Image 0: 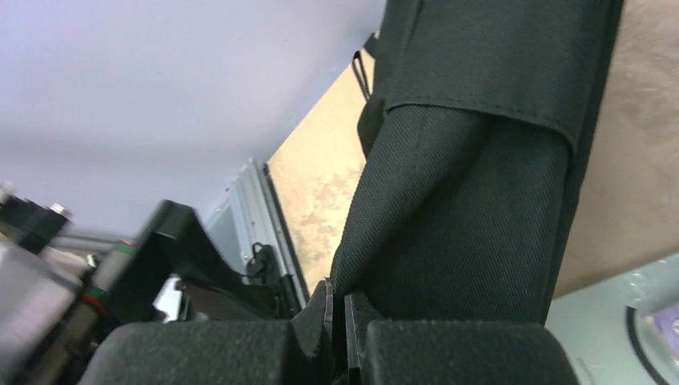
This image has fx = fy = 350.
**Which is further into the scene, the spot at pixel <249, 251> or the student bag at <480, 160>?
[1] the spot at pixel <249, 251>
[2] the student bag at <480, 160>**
[1] the spot at pixel <249, 251>

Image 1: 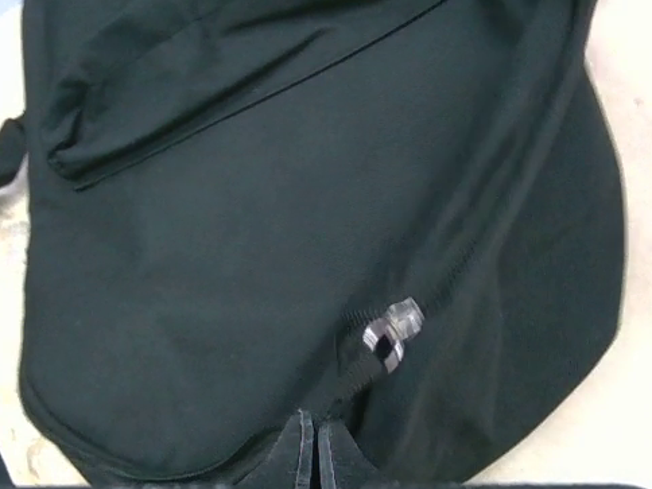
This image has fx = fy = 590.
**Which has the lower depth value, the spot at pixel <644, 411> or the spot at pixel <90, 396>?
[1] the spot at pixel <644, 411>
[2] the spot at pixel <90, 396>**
[1] the spot at pixel <644, 411>

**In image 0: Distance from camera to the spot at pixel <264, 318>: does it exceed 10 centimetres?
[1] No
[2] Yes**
[2] Yes

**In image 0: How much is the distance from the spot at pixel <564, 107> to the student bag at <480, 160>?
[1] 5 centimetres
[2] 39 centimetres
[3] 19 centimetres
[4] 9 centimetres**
[1] 5 centimetres

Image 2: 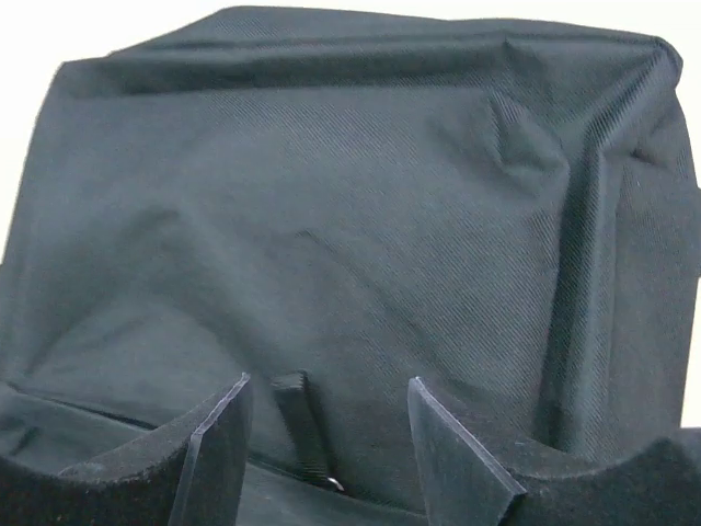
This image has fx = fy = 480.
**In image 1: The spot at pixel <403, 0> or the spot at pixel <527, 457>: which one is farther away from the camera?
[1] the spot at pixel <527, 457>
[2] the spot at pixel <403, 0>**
[2] the spot at pixel <403, 0>

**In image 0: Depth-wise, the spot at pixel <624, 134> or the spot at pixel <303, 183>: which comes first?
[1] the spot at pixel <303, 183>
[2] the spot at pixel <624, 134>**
[2] the spot at pixel <624, 134>

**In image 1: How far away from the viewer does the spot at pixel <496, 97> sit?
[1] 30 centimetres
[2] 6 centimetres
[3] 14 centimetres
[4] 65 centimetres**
[1] 30 centimetres

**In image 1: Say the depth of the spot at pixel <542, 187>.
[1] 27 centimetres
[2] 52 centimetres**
[1] 27 centimetres

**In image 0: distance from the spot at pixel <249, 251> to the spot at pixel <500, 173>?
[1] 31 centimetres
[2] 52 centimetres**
[2] 52 centimetres

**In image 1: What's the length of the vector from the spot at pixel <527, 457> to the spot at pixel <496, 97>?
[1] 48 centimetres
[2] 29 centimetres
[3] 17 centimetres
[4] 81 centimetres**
[3] 17 centimetres

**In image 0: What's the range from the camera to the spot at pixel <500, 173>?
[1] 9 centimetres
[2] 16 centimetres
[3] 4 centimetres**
[2] 16 centimetres

